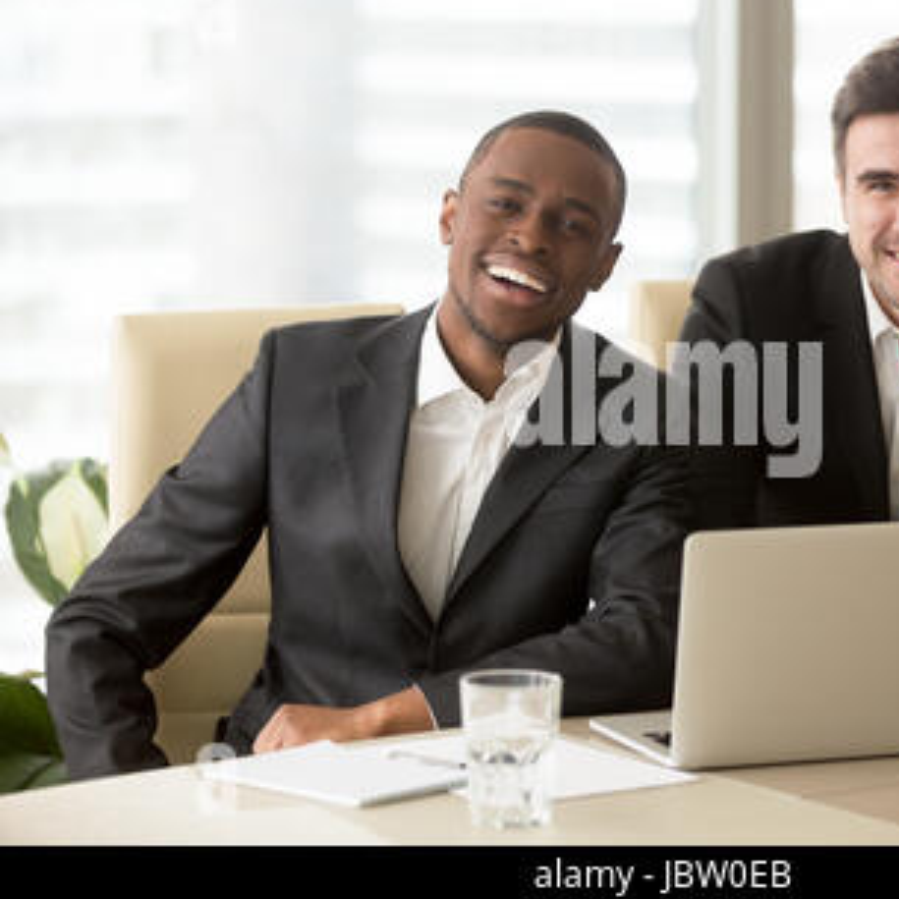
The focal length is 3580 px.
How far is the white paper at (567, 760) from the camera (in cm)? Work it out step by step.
Opposite edges: (384, 744), (694, 778)
Real size across the view ≈ 25.3 cm
Apparent size = sqrt((694 - 384)^2 + (778 - 744)^2) = 312 px
Depth = focal length * real size / apparent size = 3580 * 25.3 / 312 = 290.3 cm
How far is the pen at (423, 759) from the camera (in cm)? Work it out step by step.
Opposite edges: (391, 751), (465, 767)
Real size across the view ≈ 6.2 cm
Apparent size = sqrt((465 - 391)^2 + (767 - 751)^2) = 76 px
Depth = focal length * real size / apparent size = 3580 * 6.2 / 76 = 292.1 cm
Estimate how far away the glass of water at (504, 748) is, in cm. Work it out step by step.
Opposite edges: (510, 668), (510, 829)
Real size across the view ≈ 12.4 cm
Apparent size = 829 - 668 = 161 px
Depth = focal length * real size / apparent size = 3580 * 12.4 / 161 = 275.7 cm
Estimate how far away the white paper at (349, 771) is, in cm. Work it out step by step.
Opposite edges: (204, 769), (465, 781)
Real size across the view ≈ 20.9 cm
Apparent size = sqrt((465 - 204)^2 + (781 - 769)^2) = 261 px
Depth = focal length * real size / apparent size = 3580 * 20.9 / 261 = 286.7 cm
